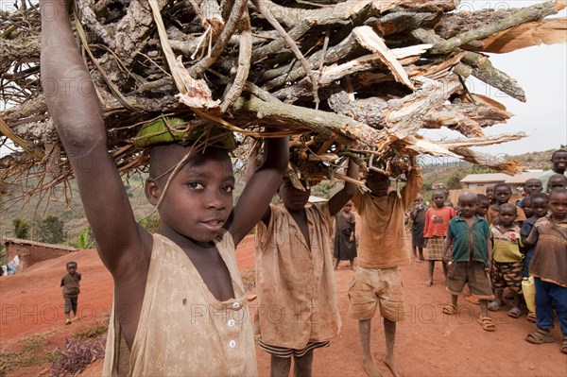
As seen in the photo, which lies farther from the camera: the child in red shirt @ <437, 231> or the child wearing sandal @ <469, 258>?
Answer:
The child in red shirt.
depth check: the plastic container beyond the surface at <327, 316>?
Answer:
Yes.
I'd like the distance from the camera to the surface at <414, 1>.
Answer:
1.26m.
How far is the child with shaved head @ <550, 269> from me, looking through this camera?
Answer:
3.08m.
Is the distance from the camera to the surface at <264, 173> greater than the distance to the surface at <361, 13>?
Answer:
Yes.
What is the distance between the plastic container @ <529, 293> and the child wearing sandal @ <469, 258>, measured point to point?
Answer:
0.53m.
